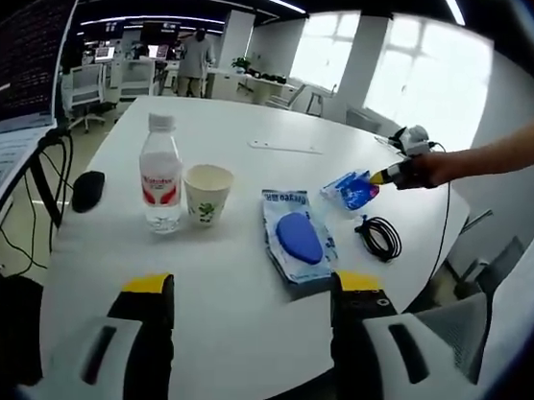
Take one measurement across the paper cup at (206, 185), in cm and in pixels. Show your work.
Actual size ≈ 9.3 cm
Endpoints: (194, 222), (213, 165)
Size in pixels = √((213 - 194)² + (222 - 165)²) = 60 px
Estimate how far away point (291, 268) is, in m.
0.272
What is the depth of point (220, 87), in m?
2.989
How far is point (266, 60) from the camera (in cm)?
513.2
